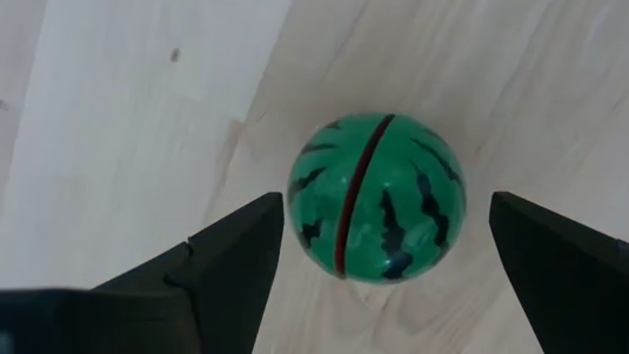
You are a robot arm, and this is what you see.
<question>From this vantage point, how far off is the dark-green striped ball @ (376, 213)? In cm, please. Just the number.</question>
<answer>11.3</answer>
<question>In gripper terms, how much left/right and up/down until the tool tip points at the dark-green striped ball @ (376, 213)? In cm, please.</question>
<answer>left by 0.4, down by 0.2</answer>
